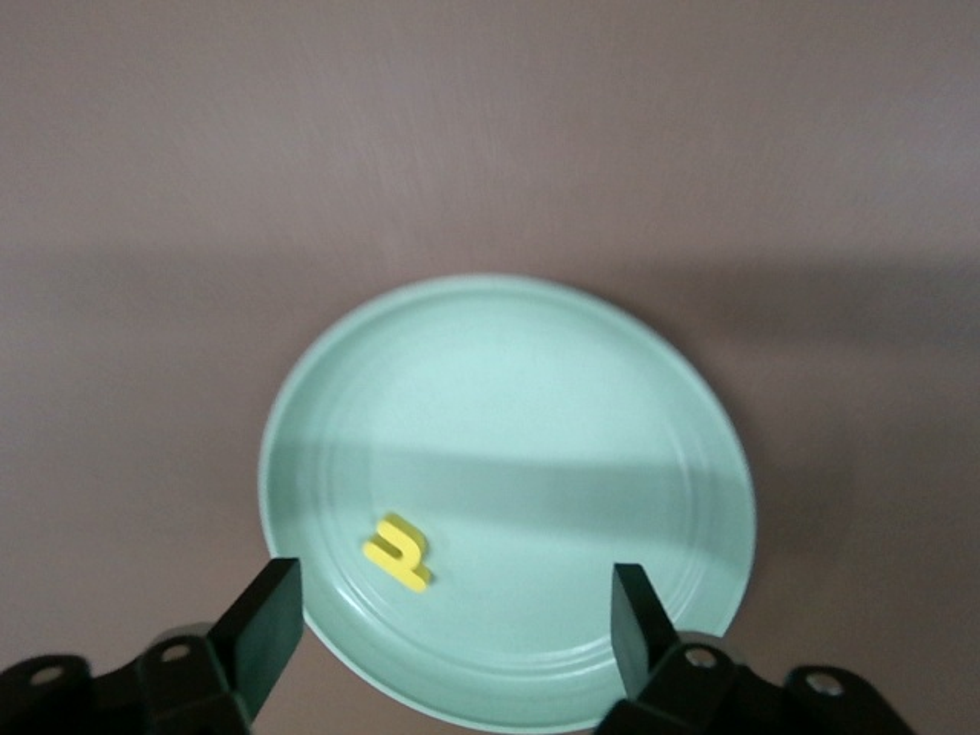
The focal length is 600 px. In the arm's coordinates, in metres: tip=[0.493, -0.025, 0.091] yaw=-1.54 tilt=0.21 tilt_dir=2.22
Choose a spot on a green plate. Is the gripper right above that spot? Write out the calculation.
Green plate: at (506, 412)
Where the gripper would land: (508, 472)
Offset right in the picture ~ 0.000 m
Offset up in the picture ~ 0.027 m
Picture right, in the arm's axes = (cos(yaw), sin(yaw)) = (cos(-1.54), sin(-1.54)) = (0.031, -1.000)
Picture up, in the arm's axes = (-sin(yaw), cos(yaw)) = (1.000, 0.031)
Move = offset right * picture right + offset up * picture up = 0.000 * (0.031, -1.000) + 0.027 * (1.000, 0.031) = (0.027, 0.001) m
Goal = tip + move = (0.493, -0.025) + (0.027, 0.001) = (0.520, -0.024) m
Distance to move = sqrt(0.027**2 + 0.001**2) = 0.027 m
Lined up (within 0.02 m)? 0.027 >= 0.02, so no
